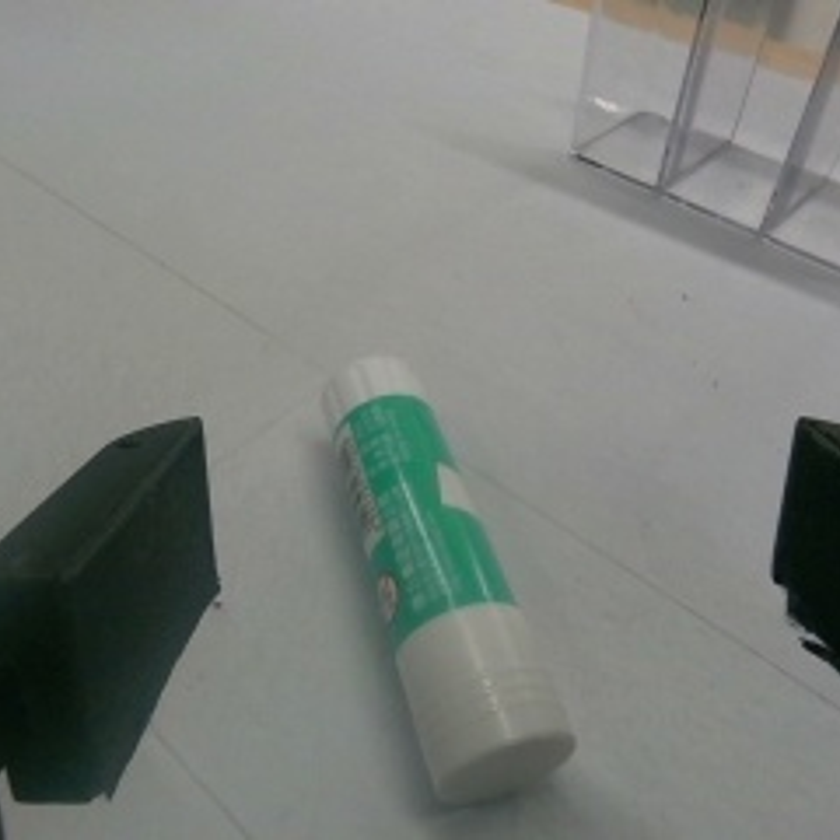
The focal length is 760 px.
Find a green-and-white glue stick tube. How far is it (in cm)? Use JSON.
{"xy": [495, 740], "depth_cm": 12.5}
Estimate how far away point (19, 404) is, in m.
0.21
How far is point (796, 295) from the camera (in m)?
0.25
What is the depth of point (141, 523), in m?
0.08
